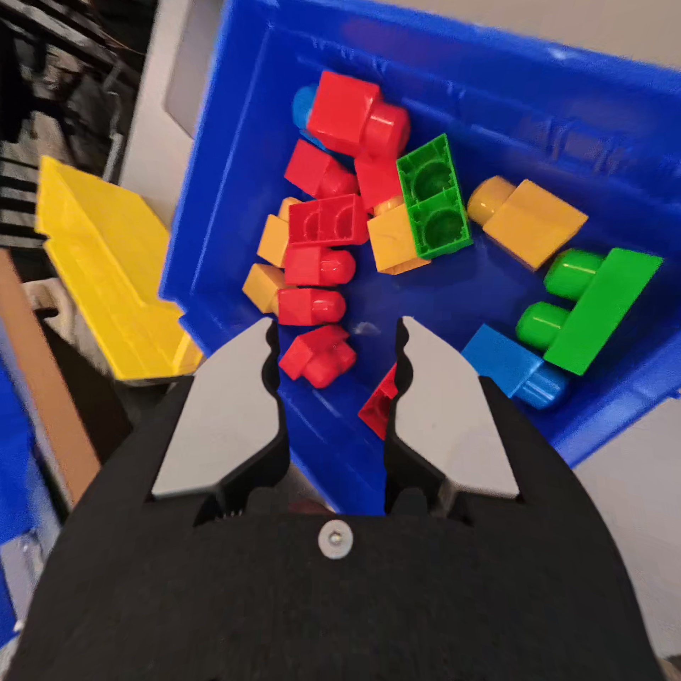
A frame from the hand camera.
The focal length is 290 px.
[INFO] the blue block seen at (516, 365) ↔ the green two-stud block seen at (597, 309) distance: 4.6cm.
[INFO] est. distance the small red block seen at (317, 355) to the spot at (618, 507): 21.4cm.
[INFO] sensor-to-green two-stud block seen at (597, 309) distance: 14.4cm.
